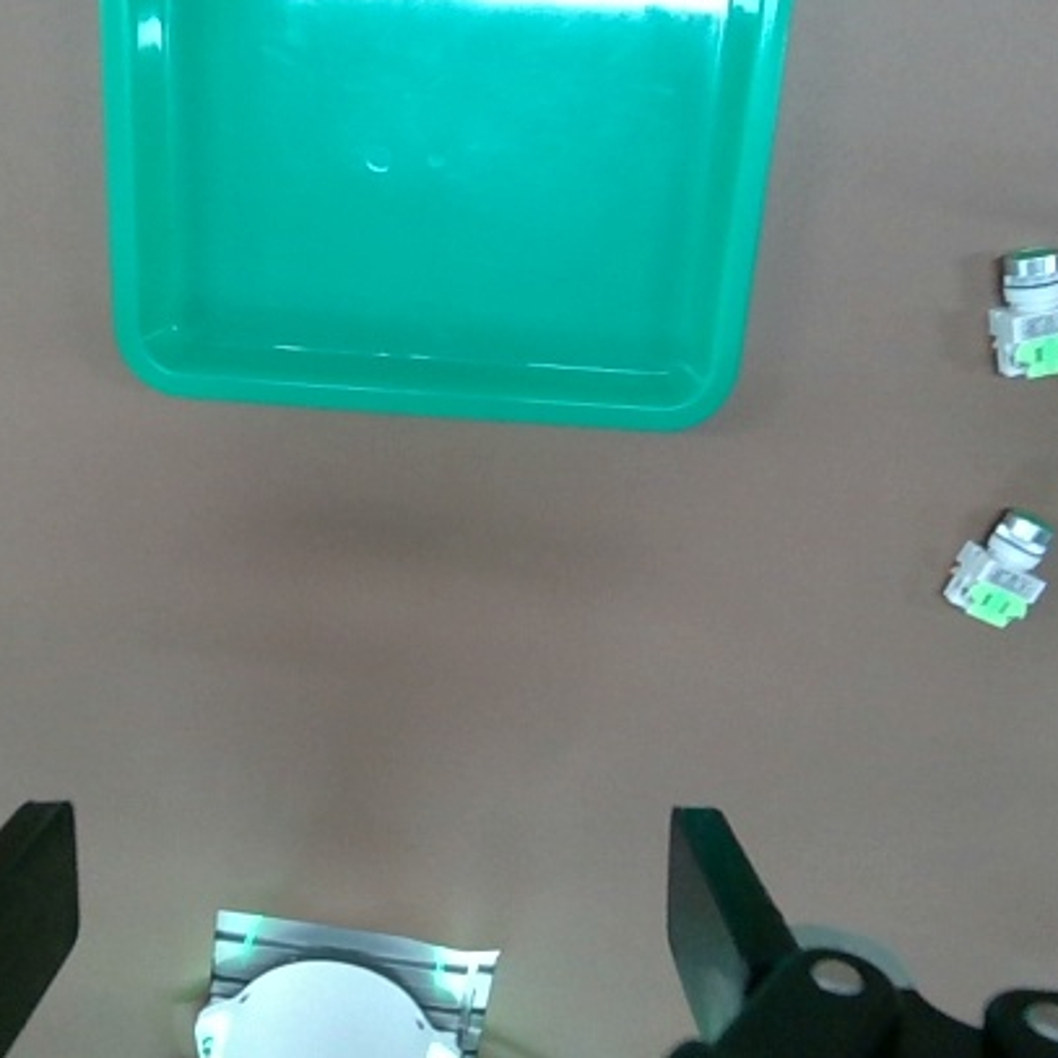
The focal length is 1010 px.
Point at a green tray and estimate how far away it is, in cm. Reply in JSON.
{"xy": [159, 308], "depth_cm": 54.9}
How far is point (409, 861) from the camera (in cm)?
67.5
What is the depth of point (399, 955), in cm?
70.0
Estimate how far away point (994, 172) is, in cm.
51.8
